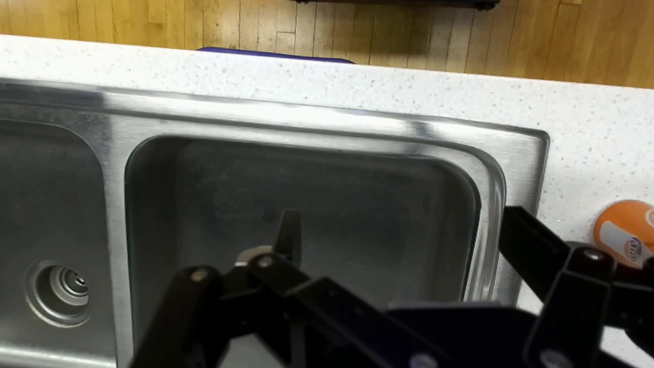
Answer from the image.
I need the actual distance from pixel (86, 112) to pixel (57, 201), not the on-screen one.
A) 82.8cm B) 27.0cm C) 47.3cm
B
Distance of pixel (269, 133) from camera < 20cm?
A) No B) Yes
A
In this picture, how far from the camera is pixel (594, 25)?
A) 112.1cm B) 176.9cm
A
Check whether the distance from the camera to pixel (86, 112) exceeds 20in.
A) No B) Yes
A
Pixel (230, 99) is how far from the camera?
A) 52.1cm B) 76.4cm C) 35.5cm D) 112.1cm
C
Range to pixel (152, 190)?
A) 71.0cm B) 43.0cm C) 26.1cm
B
